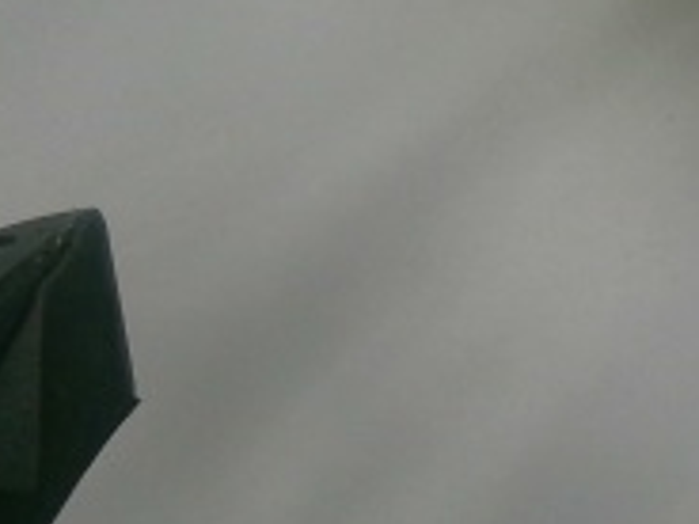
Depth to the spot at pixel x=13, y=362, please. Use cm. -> The camera is 7.4 cm from the spot at pixel x=13, y=362.
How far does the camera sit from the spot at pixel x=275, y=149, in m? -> The camera is 0.182 m from the spot at pixel x=275, y=149.
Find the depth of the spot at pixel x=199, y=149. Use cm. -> It's 18.1 cm away.
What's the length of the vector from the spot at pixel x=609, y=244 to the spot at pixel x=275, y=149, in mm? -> Roughly 80 mm.
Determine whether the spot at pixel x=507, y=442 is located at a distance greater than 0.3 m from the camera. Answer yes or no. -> No
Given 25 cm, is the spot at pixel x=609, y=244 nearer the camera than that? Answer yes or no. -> Yes
